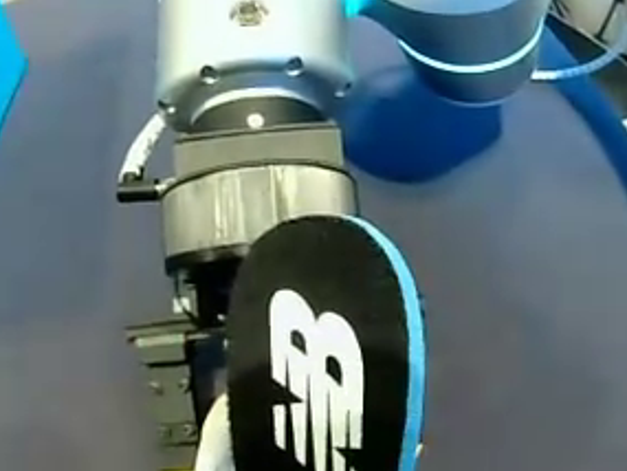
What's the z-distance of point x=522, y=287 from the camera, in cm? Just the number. 29.5
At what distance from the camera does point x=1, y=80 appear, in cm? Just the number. 40.4
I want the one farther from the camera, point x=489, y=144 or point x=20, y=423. point x=489, y=144
